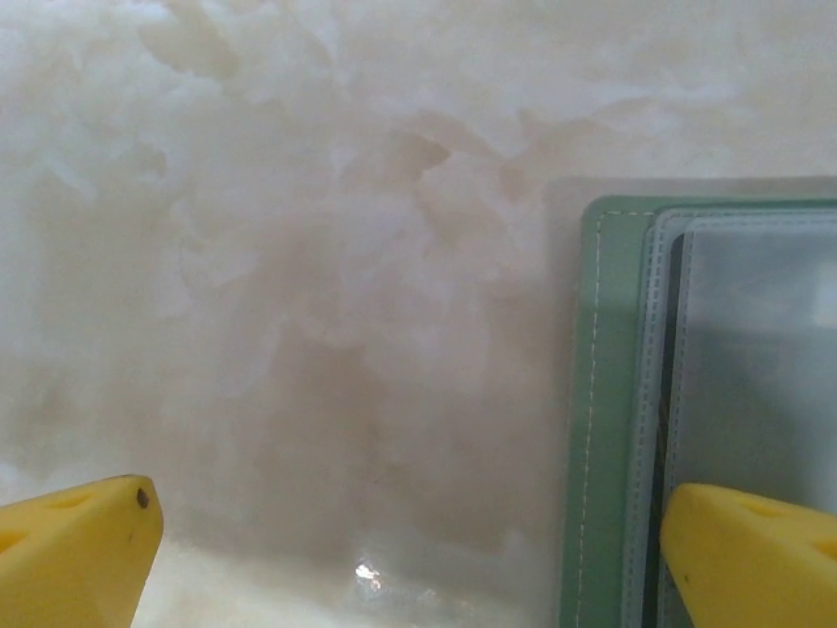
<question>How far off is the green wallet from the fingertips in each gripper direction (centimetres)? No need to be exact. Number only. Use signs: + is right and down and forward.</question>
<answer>(5, -3, 2)</answer>
